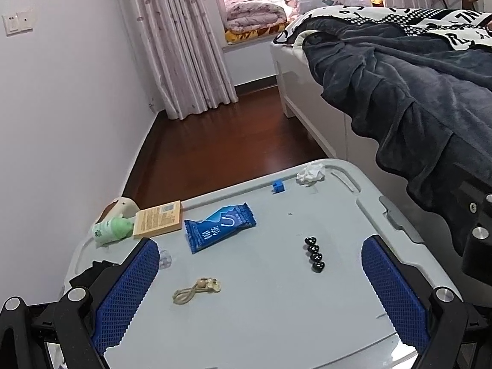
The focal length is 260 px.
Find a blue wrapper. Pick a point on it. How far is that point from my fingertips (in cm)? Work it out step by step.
Where the fingertips would meet: at (261, 238), depth: about 13.1 cm
Blue wrapper: at (221, 226), depth: about 43.4 cm
Ahead = object depth - fingertip depth = 43.4 - 13.1 = 30.3 cm
Right of the fingertips: about -6.8 cm
Down from the fingertips: about 6.2 cm
Total distance = sqrt(ahead^2 + right^2 + down^2) = sqrt(30.3^2 + (-6.8)^2 + 6.2^2) = 31.7 cm
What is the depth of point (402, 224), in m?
0.358
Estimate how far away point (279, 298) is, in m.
0.329
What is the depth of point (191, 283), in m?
0.378
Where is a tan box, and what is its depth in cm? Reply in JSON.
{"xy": [156, 220], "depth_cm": 48.8}
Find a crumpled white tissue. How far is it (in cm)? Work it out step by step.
Pixel: (309, 172)
Edges: (296, 180), (324, 169)
Apparent size = sqrt((324 - 296)^2 + (180 - 169)^2) = 30 px
True size: about 5.7 cm
Distance = focal length * true size / apparent size = 260 * 5.7 / 30 = 49.4 cm
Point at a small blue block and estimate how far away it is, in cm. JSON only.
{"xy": [277, 186], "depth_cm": 50.0}
